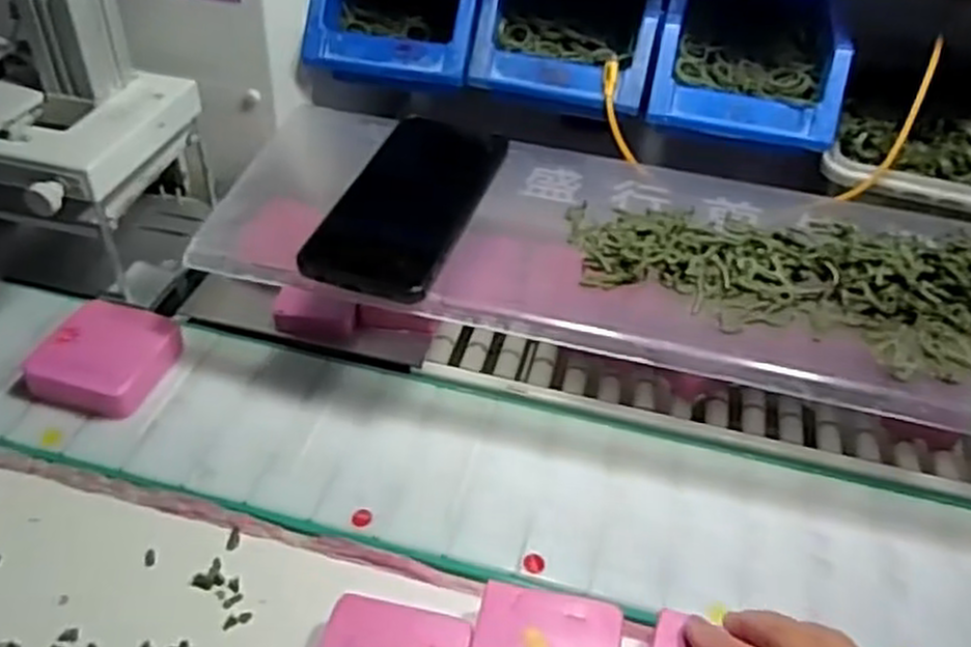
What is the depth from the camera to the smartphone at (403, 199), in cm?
50.5
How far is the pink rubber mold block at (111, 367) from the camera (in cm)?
50.6
